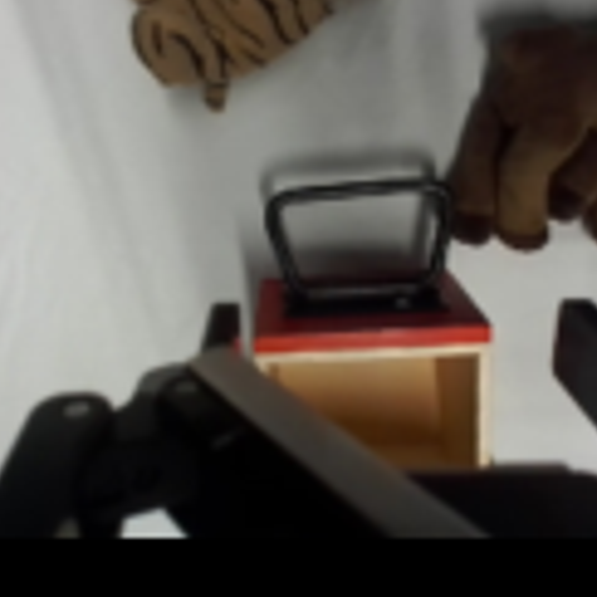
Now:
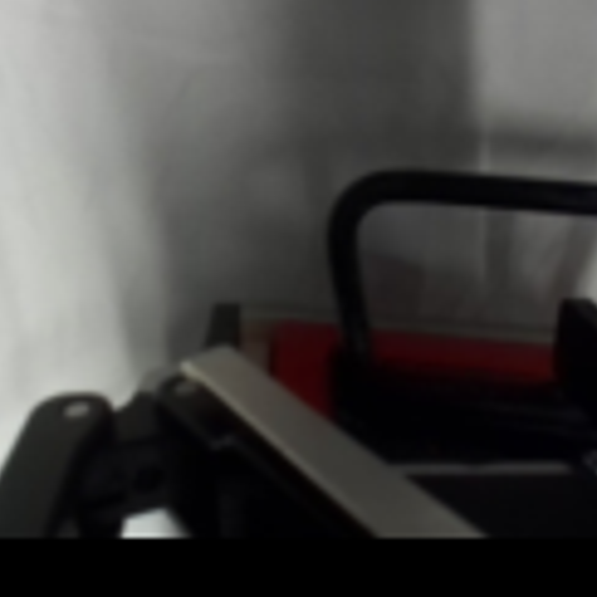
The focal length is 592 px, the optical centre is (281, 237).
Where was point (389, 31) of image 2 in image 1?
[311, 253]
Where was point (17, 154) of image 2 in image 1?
[140, 320]
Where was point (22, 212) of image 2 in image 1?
[144, 346]
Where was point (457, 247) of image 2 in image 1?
hidden
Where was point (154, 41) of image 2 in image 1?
[202, 267]
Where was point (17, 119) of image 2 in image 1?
[140, 305]
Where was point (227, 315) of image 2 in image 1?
on the gripper
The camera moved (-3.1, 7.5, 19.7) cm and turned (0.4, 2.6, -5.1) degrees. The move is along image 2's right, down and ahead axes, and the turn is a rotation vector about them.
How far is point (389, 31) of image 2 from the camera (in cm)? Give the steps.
Same point in image 1: (311, 253)
Lens distortion: small
Without the rotation = (311, 253) rotated by (-0.4, -2.6, 5.1) degrees = (282, 259)
Parallax in y = 259 - 31 = 228 px
Pixels from centre = 259 - 237 = 22 px
Depth = (focal length · move down - pixels from centre · move ahead) / parallax = (592 · 7.5 - 22 · 19.7) / 228 = (4440 - 433.4) / 228 = 4006.6 / 228 = 17.6 cm
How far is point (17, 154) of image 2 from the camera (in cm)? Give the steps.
Same point in image 1: (140, 320)
Lens distortion: small
Without the rotation = (140, 320) rotated by (-0.4, -2.6, 5.1) degrees = (104, 311)
Parallax in y = 311 - 154 = 157 px
Pixels from centre = 311 - 237 = 74 px
Depth = (focal length · move down - pixels from centre · move ahead) / parallax = (592 · 7.5 - 74 · 19.7) / 157 = (4440 - 1457.8) / 157 = 2982.2 / 157 = 19.0 cm
